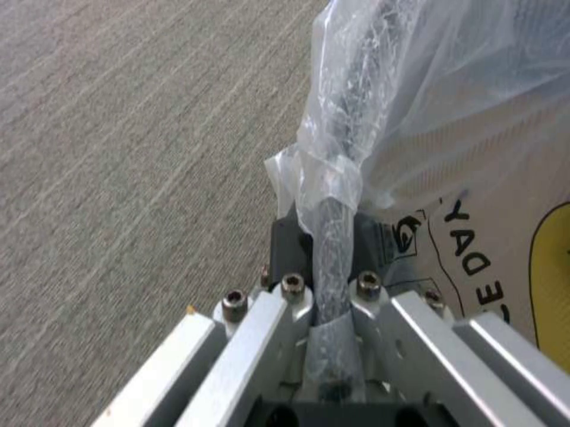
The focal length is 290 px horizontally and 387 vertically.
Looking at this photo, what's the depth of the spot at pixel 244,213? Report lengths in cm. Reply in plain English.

Somewhere near 47.3 cm.

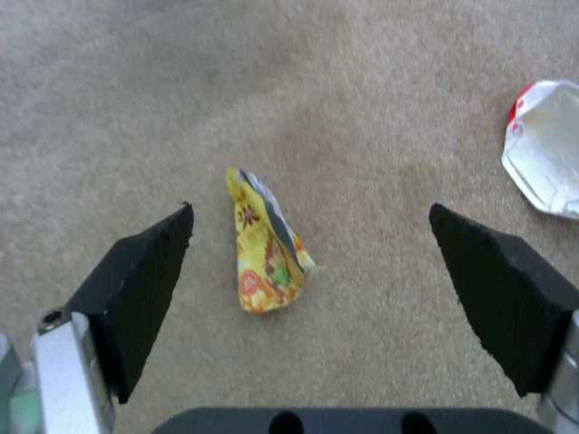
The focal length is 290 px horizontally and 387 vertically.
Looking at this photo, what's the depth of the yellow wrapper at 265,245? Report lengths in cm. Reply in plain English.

Somewhere near 24.9 cm.

